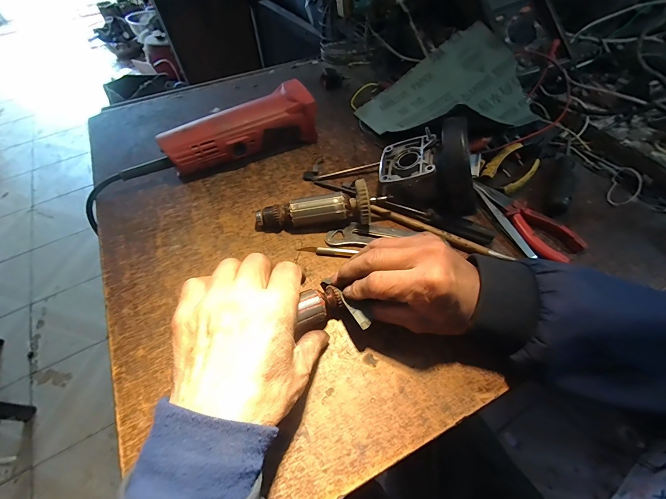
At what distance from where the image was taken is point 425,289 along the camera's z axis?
223 mm

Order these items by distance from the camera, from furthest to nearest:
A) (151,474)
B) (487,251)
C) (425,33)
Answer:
(425,33)
(487,251)
(151,474)

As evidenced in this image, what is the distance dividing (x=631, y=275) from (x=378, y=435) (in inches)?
12.95

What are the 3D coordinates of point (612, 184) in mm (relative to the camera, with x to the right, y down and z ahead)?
(377, -87, 408)

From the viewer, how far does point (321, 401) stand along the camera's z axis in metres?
0.256

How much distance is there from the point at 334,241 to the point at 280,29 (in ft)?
2.877

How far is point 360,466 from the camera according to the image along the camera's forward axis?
23.1cm

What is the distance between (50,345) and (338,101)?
1291 mm

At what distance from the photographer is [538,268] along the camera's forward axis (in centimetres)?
25.9

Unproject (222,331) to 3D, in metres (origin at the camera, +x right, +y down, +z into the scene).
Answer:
(-0.070, 0.052, 0.192)

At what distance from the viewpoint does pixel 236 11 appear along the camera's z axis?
126.5 centimetres

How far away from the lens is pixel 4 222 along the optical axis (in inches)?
55.35

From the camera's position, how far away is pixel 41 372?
101.9cm

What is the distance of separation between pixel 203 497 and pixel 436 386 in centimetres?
19.2

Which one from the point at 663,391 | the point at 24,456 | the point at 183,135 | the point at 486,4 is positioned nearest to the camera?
the point at 663,391

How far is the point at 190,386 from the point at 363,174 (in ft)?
1.064

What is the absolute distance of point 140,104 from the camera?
50.8 centimetres

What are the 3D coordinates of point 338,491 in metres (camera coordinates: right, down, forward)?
(0.004, 0.178, 0.222)

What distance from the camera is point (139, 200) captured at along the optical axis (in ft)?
1.238

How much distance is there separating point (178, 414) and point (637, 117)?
2.170 ft

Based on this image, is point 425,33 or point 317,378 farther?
point 425,33

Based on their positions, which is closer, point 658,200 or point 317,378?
point 317,378

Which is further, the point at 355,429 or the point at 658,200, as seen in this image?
the point at 658,200
